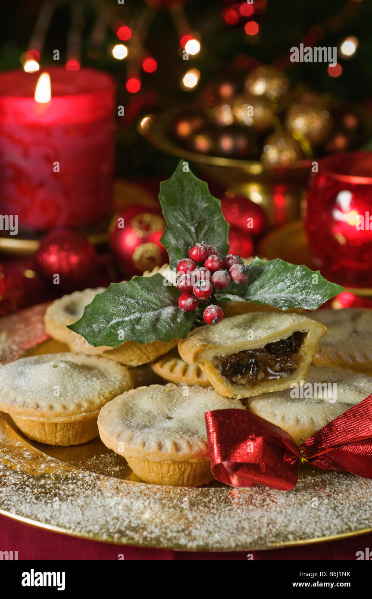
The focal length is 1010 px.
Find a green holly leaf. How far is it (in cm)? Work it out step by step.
Position in the image: (281, 285)
Edge pixels: (216, 291), (342, 287)
Apparent size = sqrt((342 - 216)**2 + (291 - 287)**2) = 126 px
Real size ~ 5.8 cm
Distance = focal length * real size / apparent size = 1010 * 5.8 / 126 = 46.5 cm
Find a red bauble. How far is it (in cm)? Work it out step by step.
Position in the image: (138, 239)
Edge pixels: (136, 205), (139, 274)
Apparent size = sqrt((139 - 136)**2 + (274 - 205)**2) = 69 px
Real size ~ 4.3 cm
Distance = focal length * real size / apparent size = 1010 * 4.3 / 69 = 62.9 cm
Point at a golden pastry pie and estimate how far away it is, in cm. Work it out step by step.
Position in the image: (163, 432)
Edge pixels: (98, 425), (243, 409)
Apparent size = sqrt((243 - 98)**2 + (425 - 409)**2) = 146 px
Real size ~ 6.3 cm
Distance = focal length * real size / apparent size = 1010 * 6.3 / 146 = 43.6 cm
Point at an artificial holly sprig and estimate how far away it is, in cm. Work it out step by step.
Position in the image: (195, 256)
Edge pixels: (70, 326), (317, 270)
Apparent size = sqrt((317 - 70)**2 + (326 - 270)**2) = 253 px
Real size ~ 11.7 cm
Distance = focal length * real size / apparent size = 1010 * 11.7 / 253 = 46.7 cm
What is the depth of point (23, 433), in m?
0.467
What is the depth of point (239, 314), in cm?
47.7
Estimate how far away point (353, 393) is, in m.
0.466
